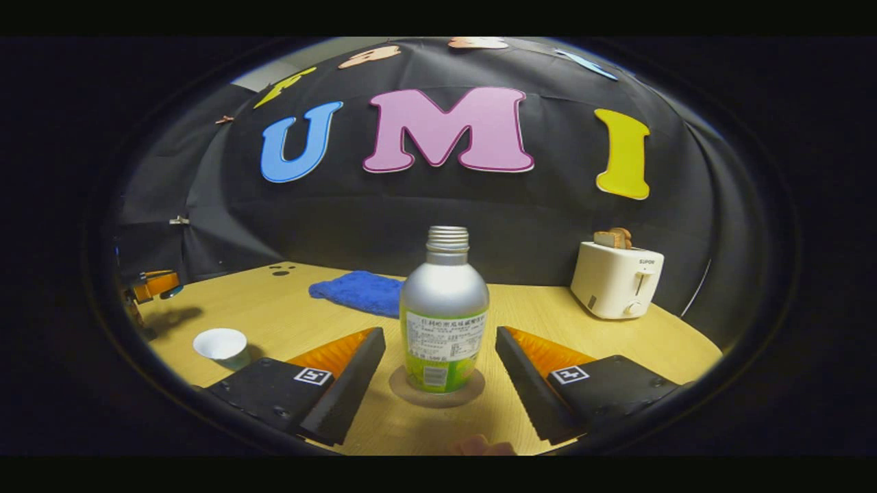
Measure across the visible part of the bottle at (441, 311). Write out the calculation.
Physical size ≈ 6.0 cm
Endpoints: (399, 311), (487, 311)
Size in pixels = 487 - 399 = 88 px
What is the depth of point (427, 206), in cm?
48.4
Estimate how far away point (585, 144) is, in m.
0.358
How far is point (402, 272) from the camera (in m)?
0.566
